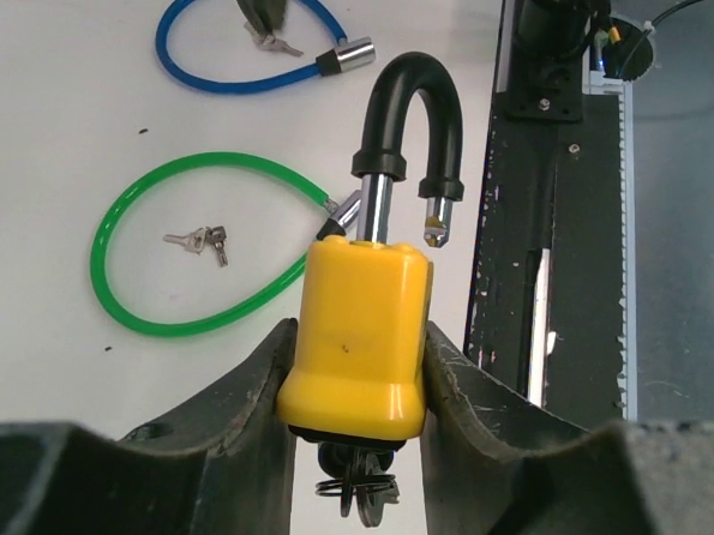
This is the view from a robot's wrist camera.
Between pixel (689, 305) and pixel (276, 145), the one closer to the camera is pixel (689, 305).
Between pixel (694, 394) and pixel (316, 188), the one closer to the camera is pixel (694, 394).
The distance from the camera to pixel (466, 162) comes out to 485 millimeters.
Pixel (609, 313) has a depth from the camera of 410 millimeters.
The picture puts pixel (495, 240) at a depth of 448 millimeters.
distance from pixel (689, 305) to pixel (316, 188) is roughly 329 millimeters
